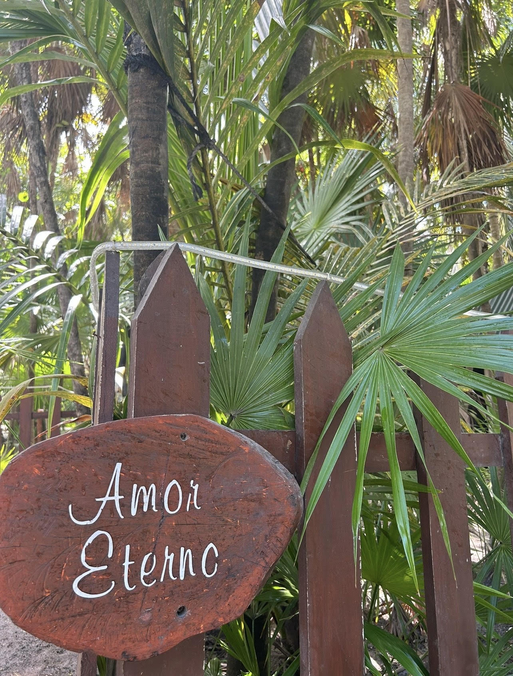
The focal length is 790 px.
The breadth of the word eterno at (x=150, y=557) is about 15.3 cm.
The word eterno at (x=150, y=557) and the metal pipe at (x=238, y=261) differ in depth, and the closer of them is the word eterno.
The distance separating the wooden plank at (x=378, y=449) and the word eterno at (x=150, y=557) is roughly 38.7 cm.
